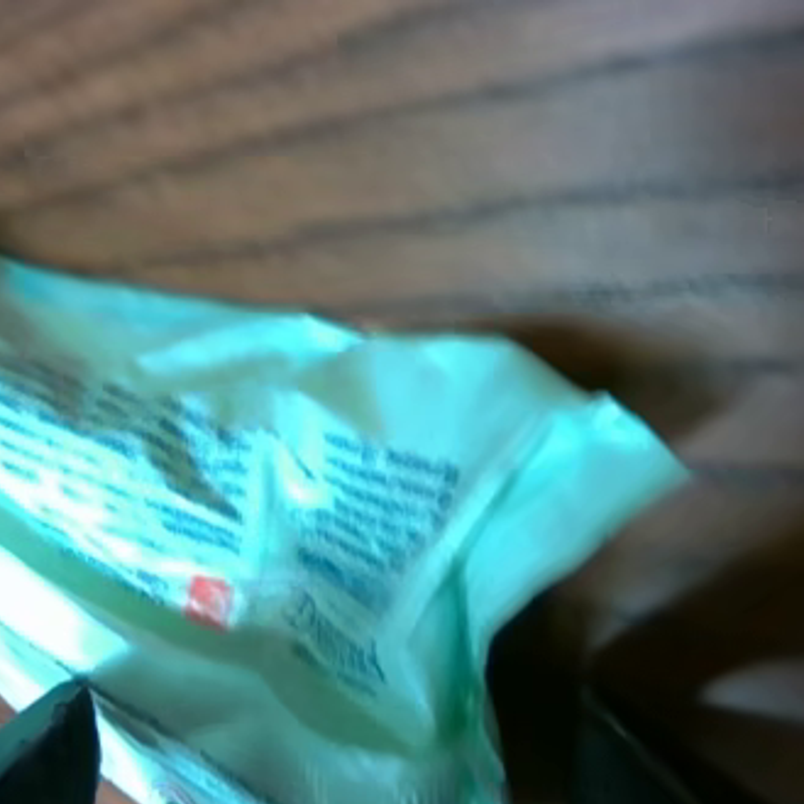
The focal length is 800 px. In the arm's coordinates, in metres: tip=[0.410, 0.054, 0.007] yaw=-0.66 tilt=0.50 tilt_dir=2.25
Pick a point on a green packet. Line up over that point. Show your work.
Green packet: at (235, 504)
Spot straight below the gripper: (328, 727)
Offset right in the picture: about -0.014 m
Offset up in the picture: about 0.025 m
Picture right, in the arm's axes = (cos(yaw), sin(yaw)) = (cos(-0.66), sin(-0.66)) = (0.790, -0.613)
Picture up, in the arm's axes = (-sin(yaw), cos(yaw)) = (0.613, 0.790)
Move = offset right * picture right + offset up * picture up = -0.014 * (0.790, -0.613) + 0.025 * (0.613, 0.790) = (0.004, 0.028) m
Goal = tip + move = (0.410, 0.054) + (0.004, 0.028) = (0.414, 0.082) m
Length of the move = sqrt(0.004^2 + 0.028^2) = 0.028 m
Lined up already (within 0.02 m)? 0.028 >= 0.02, so no
